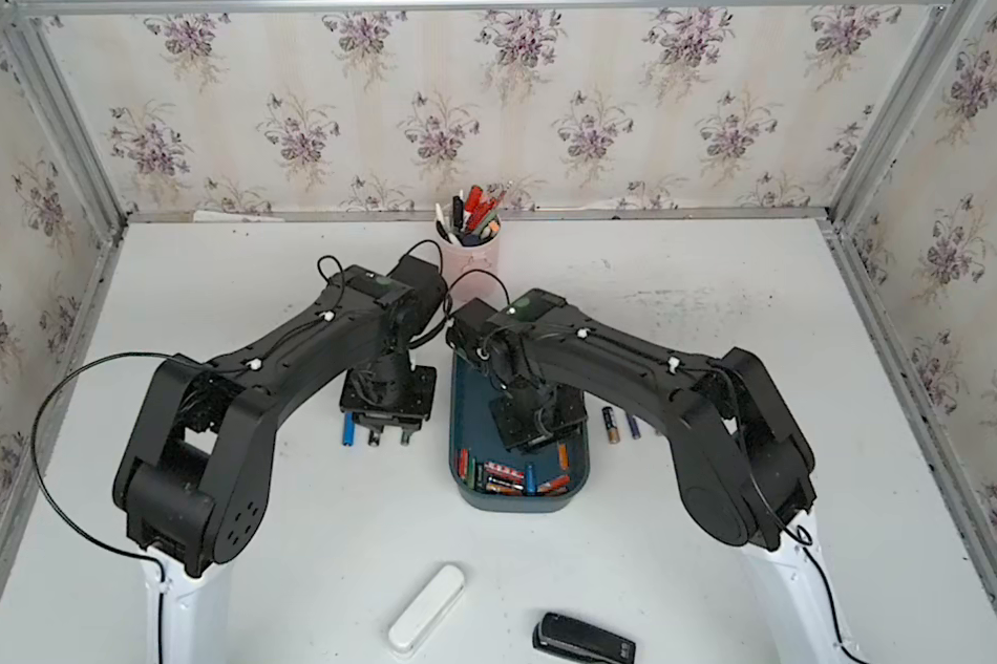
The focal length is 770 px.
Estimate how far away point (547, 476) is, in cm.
93.3
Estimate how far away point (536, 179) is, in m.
1.23
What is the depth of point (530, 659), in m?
0.82
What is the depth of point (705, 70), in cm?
109.1
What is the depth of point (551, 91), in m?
1.11
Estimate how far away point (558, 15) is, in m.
1.03
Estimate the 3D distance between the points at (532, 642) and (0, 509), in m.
0.68
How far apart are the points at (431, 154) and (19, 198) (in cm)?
57.8
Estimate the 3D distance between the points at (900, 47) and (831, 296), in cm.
35.8
